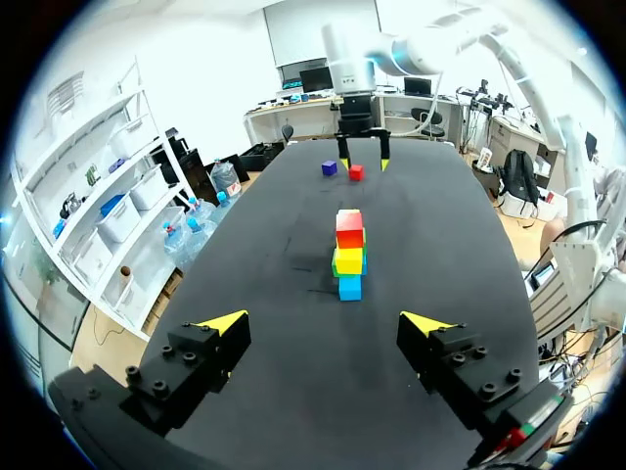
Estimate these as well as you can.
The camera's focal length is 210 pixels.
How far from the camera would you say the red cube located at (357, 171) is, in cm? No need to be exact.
Its depth is about 51 centimeters.
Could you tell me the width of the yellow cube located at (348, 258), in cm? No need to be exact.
I'd say 3 centimeters.
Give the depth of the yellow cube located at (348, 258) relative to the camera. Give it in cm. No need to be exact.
Somewhere near 24 centimeters.
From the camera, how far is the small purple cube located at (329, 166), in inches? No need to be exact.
The depth is 21 inches.
